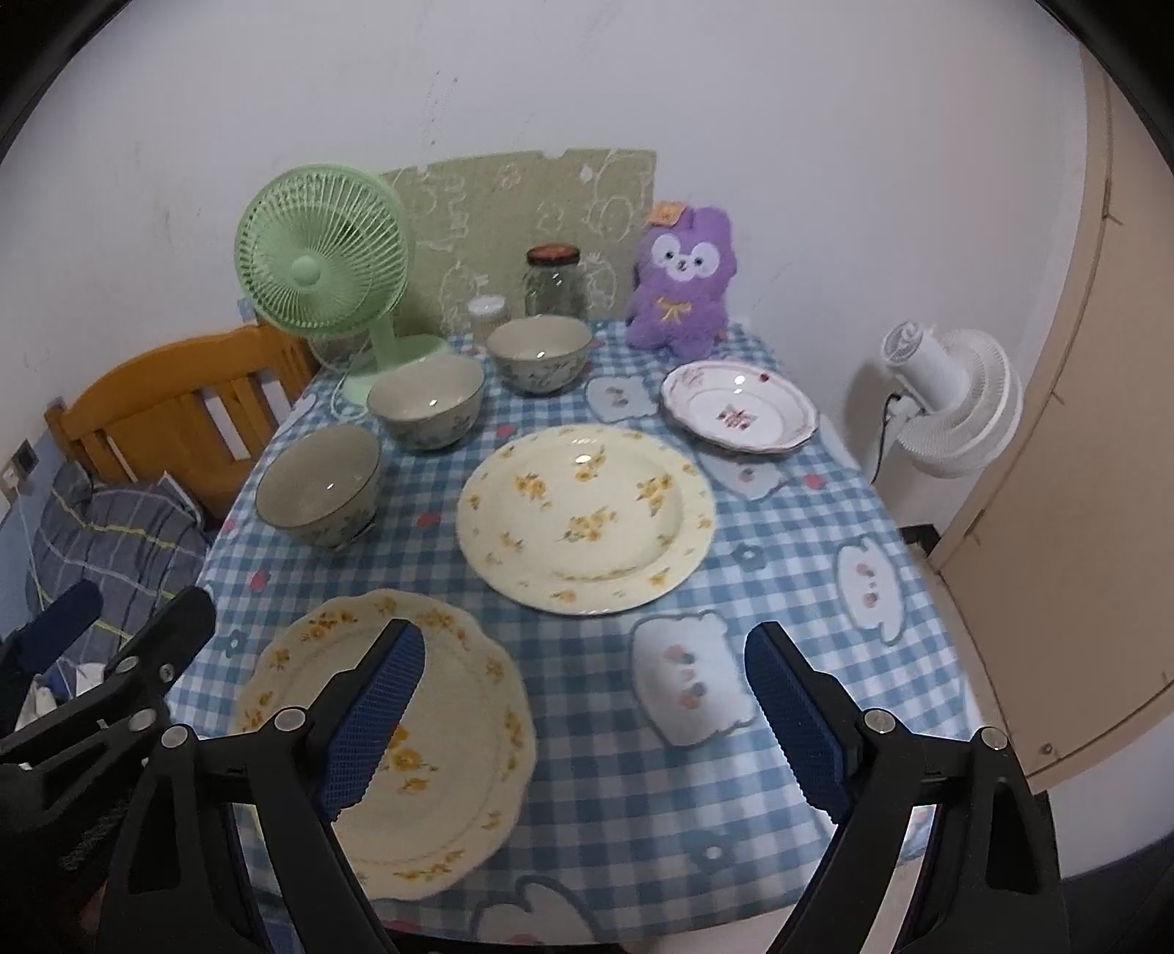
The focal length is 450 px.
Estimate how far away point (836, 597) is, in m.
0.322
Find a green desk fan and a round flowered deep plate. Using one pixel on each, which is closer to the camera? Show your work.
Green desk fan: at (323, 240), depth ≈ 33.1 cm
Round flowered deep plate: at (585, 518), depth ≈ 38.2 cm
Comparison: 33.1 < 38.2
Closer: green desk fan
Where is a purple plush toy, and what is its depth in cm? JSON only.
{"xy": [687, 266], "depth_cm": 51.8}
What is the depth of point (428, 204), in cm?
50.4
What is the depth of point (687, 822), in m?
0.217
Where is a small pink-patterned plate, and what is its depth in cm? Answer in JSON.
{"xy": [735, 405], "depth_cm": 49.9}
